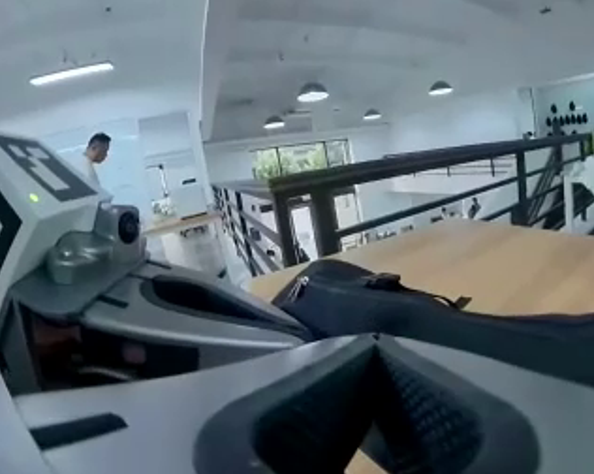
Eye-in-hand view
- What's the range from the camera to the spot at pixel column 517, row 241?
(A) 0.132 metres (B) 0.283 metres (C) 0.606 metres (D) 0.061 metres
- C
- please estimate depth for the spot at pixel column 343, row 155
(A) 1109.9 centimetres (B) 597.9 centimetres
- B
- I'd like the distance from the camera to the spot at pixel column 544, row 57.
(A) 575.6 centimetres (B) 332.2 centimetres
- B
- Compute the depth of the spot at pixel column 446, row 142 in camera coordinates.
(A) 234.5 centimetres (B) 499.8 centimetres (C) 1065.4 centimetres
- B
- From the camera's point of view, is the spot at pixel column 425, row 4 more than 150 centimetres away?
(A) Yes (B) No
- A
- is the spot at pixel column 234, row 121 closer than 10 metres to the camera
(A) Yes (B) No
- A
